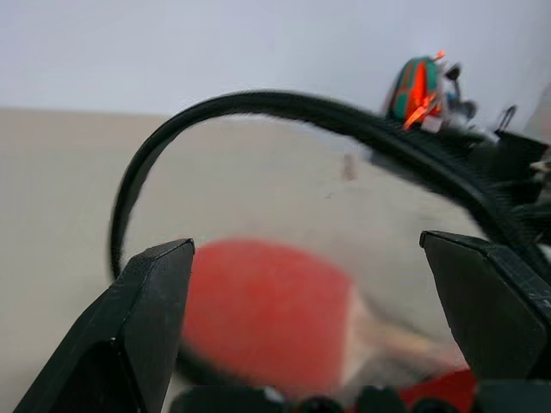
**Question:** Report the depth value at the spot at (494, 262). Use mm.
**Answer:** About 73 mm.

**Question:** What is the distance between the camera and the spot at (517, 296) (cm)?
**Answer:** About 6.5 cm.

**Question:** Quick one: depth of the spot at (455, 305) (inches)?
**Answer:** About 3.4 in.

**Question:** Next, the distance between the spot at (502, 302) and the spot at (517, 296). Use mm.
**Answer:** About 5 mm.

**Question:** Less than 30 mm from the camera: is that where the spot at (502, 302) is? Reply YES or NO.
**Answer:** NO.

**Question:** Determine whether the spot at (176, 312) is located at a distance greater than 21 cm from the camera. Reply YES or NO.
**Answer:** NO.

